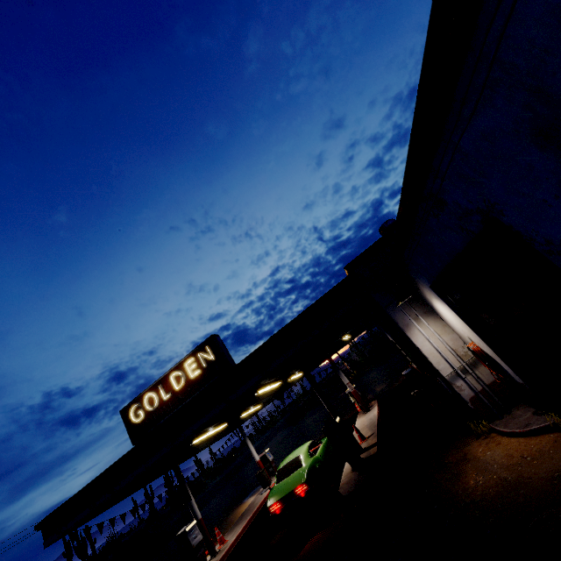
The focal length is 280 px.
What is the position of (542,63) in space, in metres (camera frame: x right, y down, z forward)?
(1.38, -1.15, 1.48)

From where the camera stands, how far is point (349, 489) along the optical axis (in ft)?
26.7

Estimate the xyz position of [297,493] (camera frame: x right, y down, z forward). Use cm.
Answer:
(56, 696, 915)

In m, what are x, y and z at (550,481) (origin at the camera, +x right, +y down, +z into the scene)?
(3.98, 2.97, 4.14)

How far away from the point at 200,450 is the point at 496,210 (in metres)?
19.7

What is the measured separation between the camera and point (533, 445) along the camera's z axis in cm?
498

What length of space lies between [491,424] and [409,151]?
6537mm

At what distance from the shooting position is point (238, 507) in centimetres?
1720

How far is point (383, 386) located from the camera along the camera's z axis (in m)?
22.4

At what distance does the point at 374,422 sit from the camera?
43.1 ft

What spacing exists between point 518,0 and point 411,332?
22.1ft

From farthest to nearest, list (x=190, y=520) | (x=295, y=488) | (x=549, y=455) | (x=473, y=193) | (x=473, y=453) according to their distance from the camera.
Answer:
1. (x=190, y=520)
2. (x=295, y=488)
3. (x=473, y=453)
4. (x=549, y=455)
5. (x=473, y=193)

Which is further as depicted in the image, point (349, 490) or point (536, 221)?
point (349, 490)

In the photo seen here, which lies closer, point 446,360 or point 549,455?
point 549,455

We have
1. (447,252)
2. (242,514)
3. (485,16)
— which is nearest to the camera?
(485,16)

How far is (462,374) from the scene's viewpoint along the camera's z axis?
6.52 metres

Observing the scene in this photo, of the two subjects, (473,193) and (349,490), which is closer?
(473,193)

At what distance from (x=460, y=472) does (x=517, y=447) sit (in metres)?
1.23

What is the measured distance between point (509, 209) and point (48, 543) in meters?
15.1

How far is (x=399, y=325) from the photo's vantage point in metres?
7.28

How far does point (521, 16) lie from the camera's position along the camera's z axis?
1.42 metres

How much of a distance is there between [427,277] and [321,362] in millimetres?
16154

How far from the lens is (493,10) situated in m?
1.50
